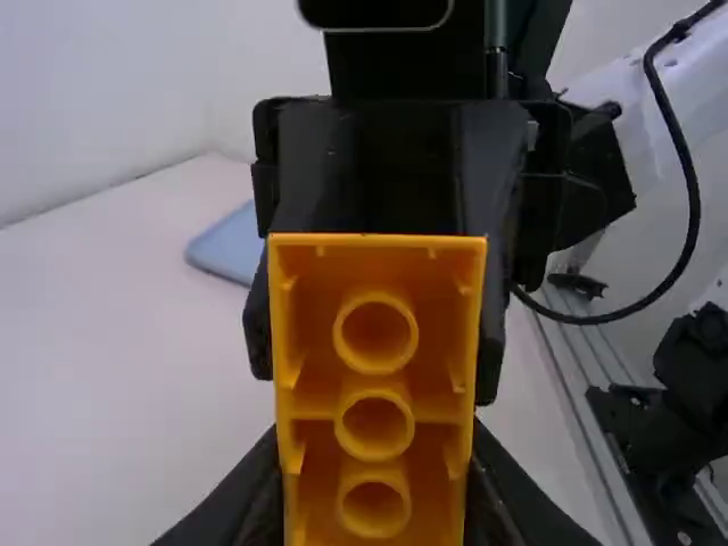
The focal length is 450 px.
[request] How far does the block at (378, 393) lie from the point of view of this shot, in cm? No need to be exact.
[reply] 8
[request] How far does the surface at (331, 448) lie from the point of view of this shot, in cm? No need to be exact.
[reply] 8
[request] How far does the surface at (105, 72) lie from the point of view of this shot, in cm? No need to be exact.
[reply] 57
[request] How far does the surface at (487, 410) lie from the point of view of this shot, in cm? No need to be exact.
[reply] 50
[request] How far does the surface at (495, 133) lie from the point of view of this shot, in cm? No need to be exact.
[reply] 11
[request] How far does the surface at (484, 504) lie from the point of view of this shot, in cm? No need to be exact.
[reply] 7
